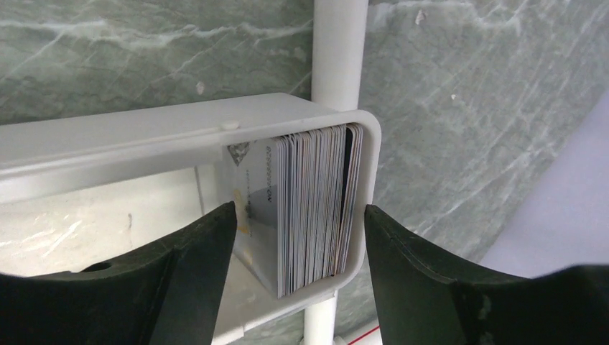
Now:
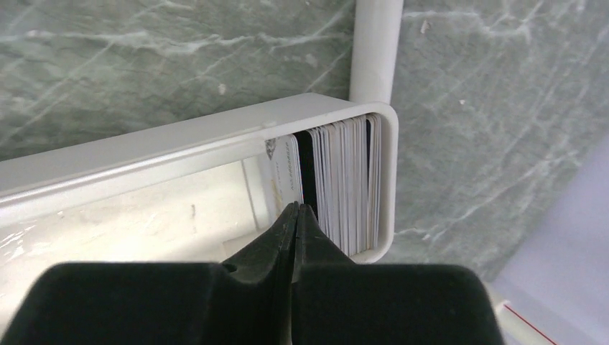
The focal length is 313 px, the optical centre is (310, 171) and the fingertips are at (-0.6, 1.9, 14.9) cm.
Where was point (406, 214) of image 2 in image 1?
[396, 212]
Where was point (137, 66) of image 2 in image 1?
[96, 62]
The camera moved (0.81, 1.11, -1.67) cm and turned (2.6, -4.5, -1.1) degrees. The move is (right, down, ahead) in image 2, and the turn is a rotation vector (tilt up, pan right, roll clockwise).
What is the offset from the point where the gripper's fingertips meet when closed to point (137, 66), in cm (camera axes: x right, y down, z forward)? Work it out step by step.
Match in image 1: (96, 62)
Lens distortion: small
Corrected for the turn = (96, 62) rotated by (-2.6, 4.5, 1.1) degrees = (135, 79)
Disparity in y = 79 - 66 = 13 px
Pixels from centre = 79 - 171 = -92 px
Depth = (focal length * move down - pixels from centre * move ahead) / disparity = (313 * 1.11 - (-92) * (-1.67)) / 13 = (347.43 - 153.64) / 13 = 193.79 / 13 = 14.9 cm
Right of the camera = (x - centre x) * depth / focal length = (137 - 310) * 14.9 / 313 = -8.2 cm
Down from the camera = (y - centre y) * depth / focal length = (66 - 171) * 14.9 / 313 = -5.0 cm
From the fingertips = (right, down, depth) - fingertips = (-8.2, -5.0, 14.9) - (-0.6, 1.9, 14.9) = (-7.6, -6.9, 0.0) cm
Would closing now pinch that exact spot? no
